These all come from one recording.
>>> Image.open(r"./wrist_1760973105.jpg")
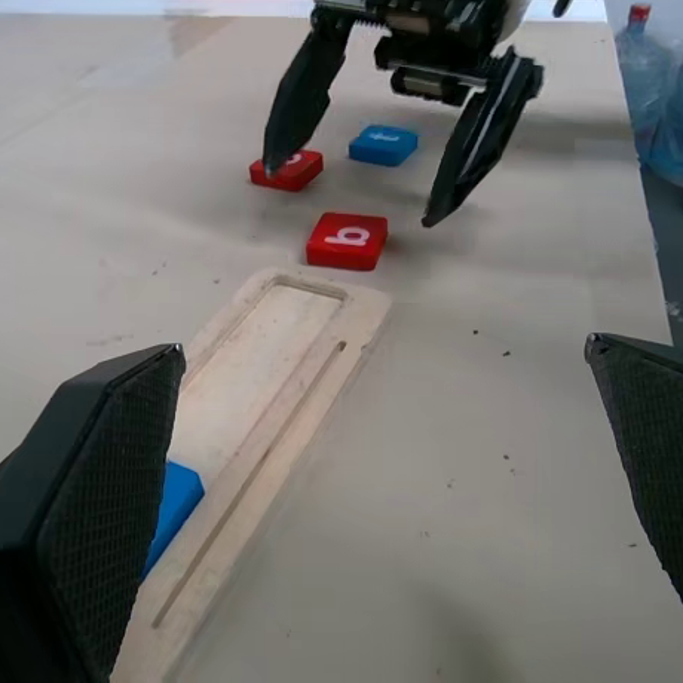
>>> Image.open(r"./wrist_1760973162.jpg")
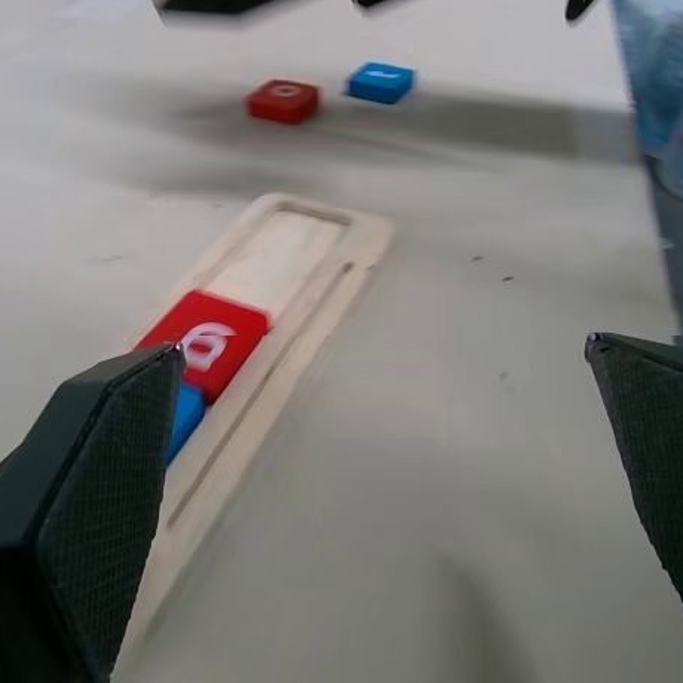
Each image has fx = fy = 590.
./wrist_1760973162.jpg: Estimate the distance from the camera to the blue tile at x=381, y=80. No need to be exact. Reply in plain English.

Looks like 319 mm.

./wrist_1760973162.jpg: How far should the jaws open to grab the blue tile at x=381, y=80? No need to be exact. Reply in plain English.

36 mm

